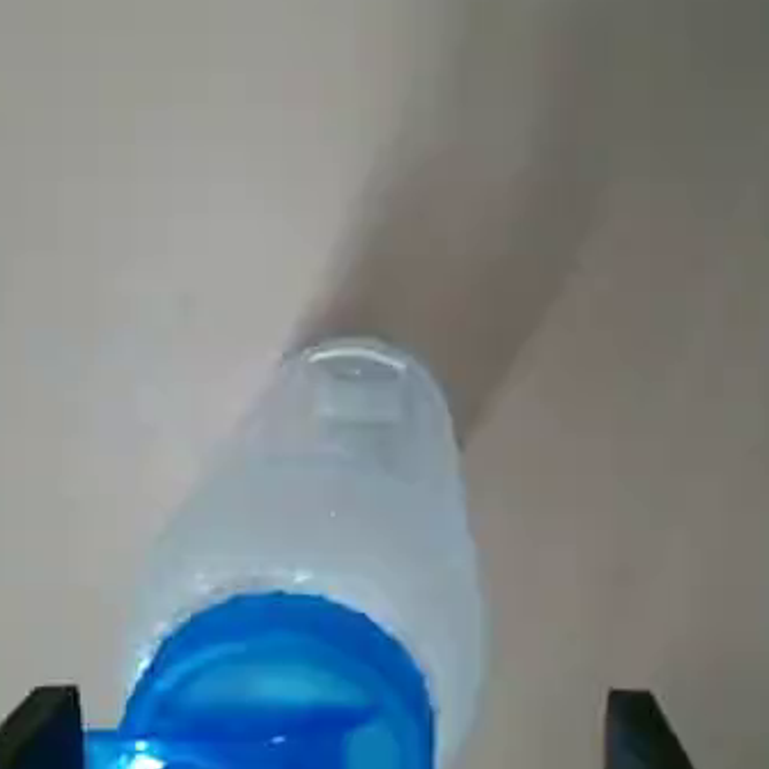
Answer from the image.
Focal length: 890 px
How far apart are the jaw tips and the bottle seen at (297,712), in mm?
approximately 13 mm
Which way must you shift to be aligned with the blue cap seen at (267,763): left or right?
left
